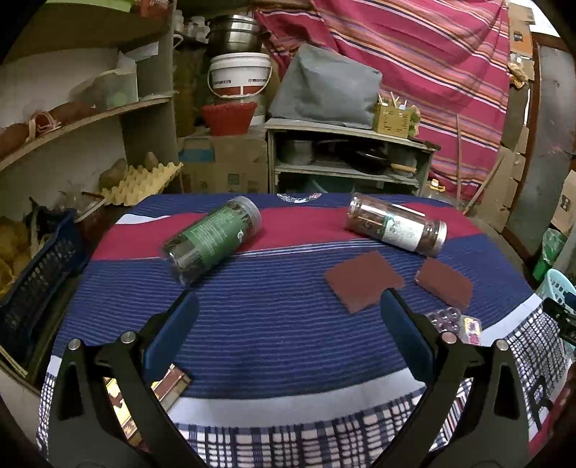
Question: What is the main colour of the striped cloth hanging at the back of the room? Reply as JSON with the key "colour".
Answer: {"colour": "pink"}

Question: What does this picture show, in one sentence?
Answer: It shows black gripper fingers above a cloth-covered table with a few objects on it, in a cluttered room with shelves, boxes and buckets.

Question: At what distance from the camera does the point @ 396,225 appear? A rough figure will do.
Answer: 28 cm

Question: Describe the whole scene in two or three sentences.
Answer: Black gripper fingers reach over a table covered with a blue, red and white patterned cloth, on which lie a green cylinder, a shiny brown and silver cylinder and two flat reddish-brown pieces. Behind the table are cardboard boxes, stacked buckets and a small shelf unit holding pans. A pink striped cloth hangs at the back, and cluttered shelves stand on the left.

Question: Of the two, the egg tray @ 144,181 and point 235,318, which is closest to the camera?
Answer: Point 235,318

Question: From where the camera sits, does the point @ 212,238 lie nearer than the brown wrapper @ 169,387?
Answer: No

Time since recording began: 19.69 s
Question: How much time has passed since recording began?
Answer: 19.69 s have passed since recording began.

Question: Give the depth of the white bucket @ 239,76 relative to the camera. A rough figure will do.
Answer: 81 cm

